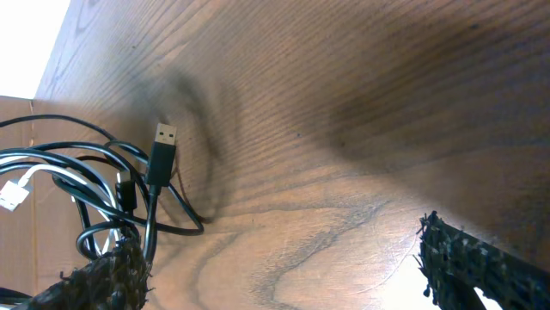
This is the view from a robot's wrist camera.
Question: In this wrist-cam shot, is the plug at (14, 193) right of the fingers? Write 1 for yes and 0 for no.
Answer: 0

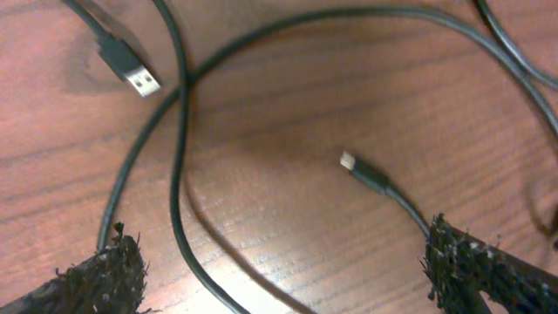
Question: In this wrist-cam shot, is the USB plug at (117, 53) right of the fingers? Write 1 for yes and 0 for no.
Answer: 0

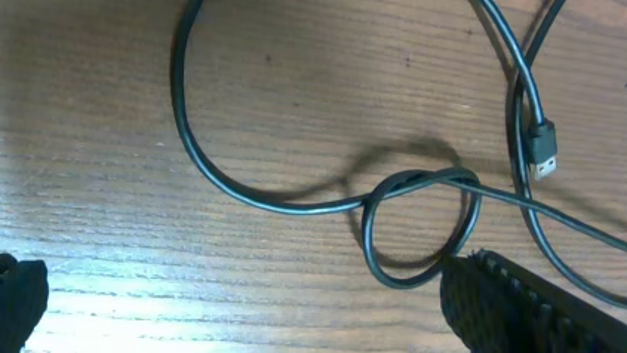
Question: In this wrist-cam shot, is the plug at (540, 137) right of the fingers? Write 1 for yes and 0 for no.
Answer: 1

